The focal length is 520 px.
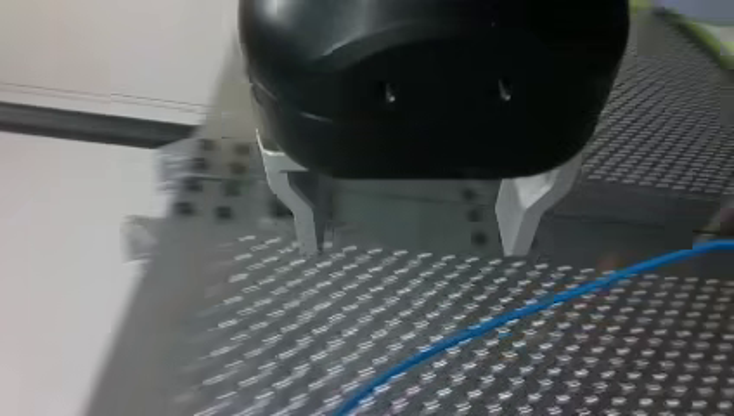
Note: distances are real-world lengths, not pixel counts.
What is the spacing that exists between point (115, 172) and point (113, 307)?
0.466 ft

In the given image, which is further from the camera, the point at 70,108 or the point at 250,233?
the point at 70,108

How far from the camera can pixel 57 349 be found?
30.7 cm

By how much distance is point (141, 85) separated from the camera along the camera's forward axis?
547 millimetres

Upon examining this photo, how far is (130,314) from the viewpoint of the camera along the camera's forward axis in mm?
333

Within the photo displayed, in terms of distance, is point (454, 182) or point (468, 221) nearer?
point (468, 221)

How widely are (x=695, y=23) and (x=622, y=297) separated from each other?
2.998 feet

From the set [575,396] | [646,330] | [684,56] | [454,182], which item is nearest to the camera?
[575,396]

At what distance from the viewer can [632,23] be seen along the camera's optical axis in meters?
0.979

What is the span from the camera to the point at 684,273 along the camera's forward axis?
1.514 feet

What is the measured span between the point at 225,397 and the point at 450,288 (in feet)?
0.589

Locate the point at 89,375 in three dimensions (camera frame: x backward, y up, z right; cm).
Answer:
(-29.8, -8.5, -16.0)

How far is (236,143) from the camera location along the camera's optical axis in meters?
0.489

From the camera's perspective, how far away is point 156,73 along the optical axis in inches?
22.37

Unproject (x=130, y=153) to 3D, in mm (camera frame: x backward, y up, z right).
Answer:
(-453, 61, -208)

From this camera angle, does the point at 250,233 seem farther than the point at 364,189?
No

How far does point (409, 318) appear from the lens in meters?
0.370

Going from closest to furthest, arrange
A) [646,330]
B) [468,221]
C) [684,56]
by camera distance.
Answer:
[646,330], [468,221], [684,56]

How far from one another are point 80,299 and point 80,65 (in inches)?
13.17

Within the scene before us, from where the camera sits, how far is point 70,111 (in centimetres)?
50.7

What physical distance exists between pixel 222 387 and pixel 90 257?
13.9 centimetres

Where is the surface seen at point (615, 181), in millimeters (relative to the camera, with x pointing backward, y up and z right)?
(-557, 46, 256)

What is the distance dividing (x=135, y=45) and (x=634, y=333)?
1.930ft
